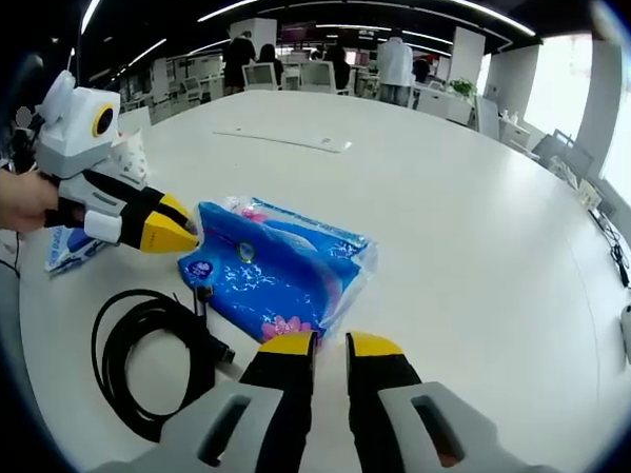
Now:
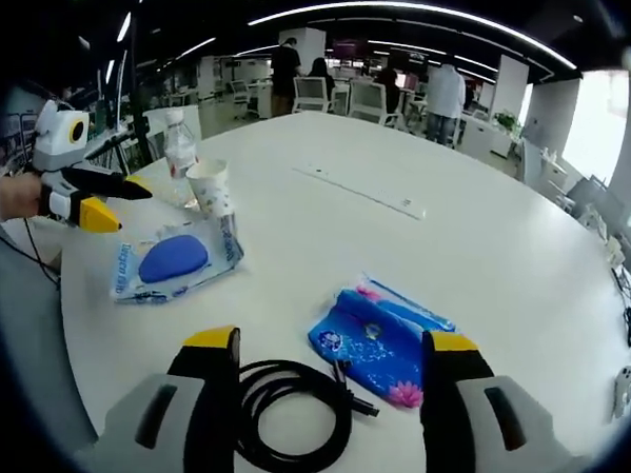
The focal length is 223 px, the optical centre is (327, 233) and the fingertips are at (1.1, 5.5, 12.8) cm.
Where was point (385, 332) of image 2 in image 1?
[259, 251]
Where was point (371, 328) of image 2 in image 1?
[244, 248]
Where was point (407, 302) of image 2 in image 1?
[301, 220]
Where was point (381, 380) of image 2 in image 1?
[254, 314]
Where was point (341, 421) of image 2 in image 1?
[199, 369]
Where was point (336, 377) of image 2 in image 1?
[195, 310]
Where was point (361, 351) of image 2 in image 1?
[235, 279]
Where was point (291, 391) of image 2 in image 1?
[150, 326]
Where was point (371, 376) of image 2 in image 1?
[240, 309]
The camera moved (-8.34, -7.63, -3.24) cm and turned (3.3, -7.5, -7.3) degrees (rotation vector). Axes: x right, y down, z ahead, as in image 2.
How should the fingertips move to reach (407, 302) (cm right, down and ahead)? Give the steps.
Same point in image 1: (301, 220)
Lens distortion: too large to triangulate
Estimated depth ≈ 23.0 cm
Right of the camera ≈ 8.9 cm
Down from the camera ≈ 7.7 cm
From the fingertips = (right, down, depth) - fingertips = (8.9, 7.7, 23.0) - (1.1, 5.5, 12.8) = (7.8, 2.2, 10.2) cm
Would the fingertips close on that exact spot? no
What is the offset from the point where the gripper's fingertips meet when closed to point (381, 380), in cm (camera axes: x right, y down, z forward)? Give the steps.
Same point in image 1: (254, 314)
Lens distortion: too large to triangulate
Estimated depth ≈ 16.1 cm
Right of the camera ≈ 4.8 cm
Down from the camera ≈ 12.9 cm
From the fingertips = (right, down, depth) - fingertips = (4.8, 12.9, 16.1) - (1.1, 5.5, 12.8) = (3.7, 7.4, 3.3) cm
Would the fingertips close on that exact spot? no
